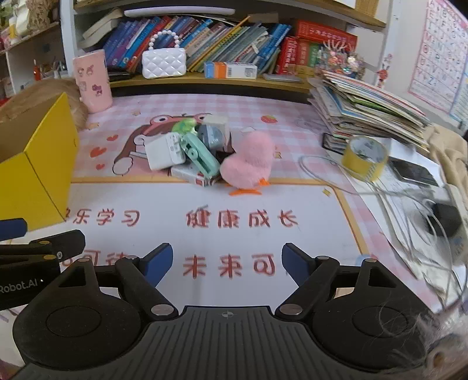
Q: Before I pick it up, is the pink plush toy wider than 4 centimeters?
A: yep
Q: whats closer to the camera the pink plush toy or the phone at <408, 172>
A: the pink plush toy
